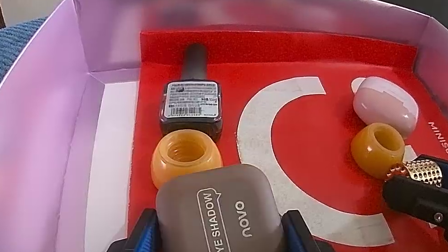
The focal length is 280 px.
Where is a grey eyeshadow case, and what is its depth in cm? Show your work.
Pixel: (217, 217)
Endpoints: (162, 239), (279, 215)
Size in the image = sqrt((279 - 162)^2 + (239 - 215)^2) = 119 px
Physical size ≈ 4.7 cm
Depth = focal length * physical size / size in the image = 280 * 4.7 / 119 = 11.1 cm
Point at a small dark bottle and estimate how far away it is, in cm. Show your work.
Pixel: (192, 99)
Endpoints: (165, 87), (221, 94)
Size in the image = sqrt((221 - 165)^2 + (94 - 87)^2) = 56 px
Physical size ≈ 3.2 cm
Depth = focal length * physical size / size in the image = 280 * 3.2 / 56 = 16.0 cm
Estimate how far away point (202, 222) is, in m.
0.102
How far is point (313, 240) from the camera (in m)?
0.092
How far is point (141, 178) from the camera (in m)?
0.140
